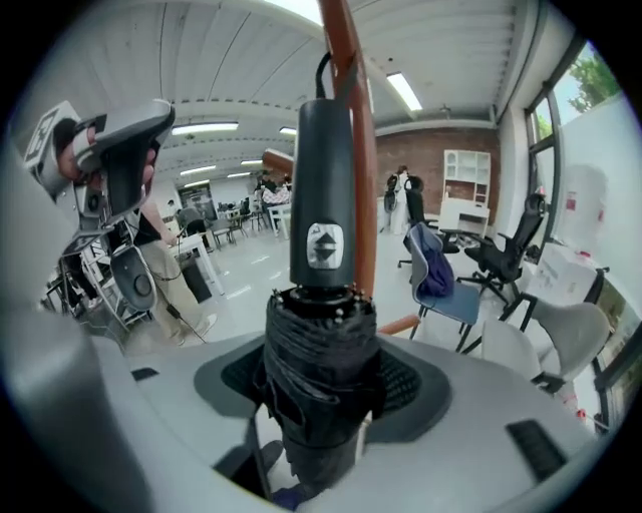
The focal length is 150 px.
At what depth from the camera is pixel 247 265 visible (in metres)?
2.522

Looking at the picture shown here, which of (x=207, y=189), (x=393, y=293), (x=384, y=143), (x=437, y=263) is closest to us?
(x=437, y=263)

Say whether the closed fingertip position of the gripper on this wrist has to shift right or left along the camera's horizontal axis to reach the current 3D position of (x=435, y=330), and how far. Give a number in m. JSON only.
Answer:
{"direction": "right", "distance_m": 0.986}

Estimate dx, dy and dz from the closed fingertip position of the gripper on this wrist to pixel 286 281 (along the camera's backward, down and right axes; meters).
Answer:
(-1.857, 0.261, -0.464)

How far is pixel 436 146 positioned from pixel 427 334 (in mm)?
4124

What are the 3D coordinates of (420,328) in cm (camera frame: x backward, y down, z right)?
(-111.1, 61.6, 85.9)

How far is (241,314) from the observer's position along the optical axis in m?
1.420

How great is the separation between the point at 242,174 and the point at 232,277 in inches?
188.90

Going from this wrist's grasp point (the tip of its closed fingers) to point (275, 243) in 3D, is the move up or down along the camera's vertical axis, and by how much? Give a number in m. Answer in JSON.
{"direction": "up", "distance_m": 0.367}

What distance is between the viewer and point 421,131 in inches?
106.31

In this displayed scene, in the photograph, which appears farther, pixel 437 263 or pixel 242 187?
pixel 242 187

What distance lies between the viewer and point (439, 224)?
2.997 meters

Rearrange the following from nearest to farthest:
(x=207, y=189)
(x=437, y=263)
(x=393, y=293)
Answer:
1. (x=437, y=263)
2. (x=393, y=293)
3. (x=207, y=189)

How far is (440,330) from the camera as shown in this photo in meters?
1.036

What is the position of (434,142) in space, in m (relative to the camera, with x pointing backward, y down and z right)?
(-2.621, -2.772, 2.721)

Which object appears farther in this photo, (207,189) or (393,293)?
(207,189)

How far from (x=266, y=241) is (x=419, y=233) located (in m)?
3.436

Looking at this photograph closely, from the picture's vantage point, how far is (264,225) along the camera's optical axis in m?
5.235

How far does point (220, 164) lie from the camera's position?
14.637ft

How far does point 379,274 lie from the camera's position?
2.002 meters

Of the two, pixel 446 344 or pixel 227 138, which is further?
pixel 227 138

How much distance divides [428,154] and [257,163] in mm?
5514

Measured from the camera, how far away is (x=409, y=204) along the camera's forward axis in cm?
152.1

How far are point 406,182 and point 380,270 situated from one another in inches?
47.06

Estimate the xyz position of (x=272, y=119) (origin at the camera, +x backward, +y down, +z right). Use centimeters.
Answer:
(-269.0, -318.8, -114.6)

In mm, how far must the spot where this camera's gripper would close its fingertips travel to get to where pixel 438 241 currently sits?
1183

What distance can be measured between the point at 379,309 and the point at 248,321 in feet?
4.294
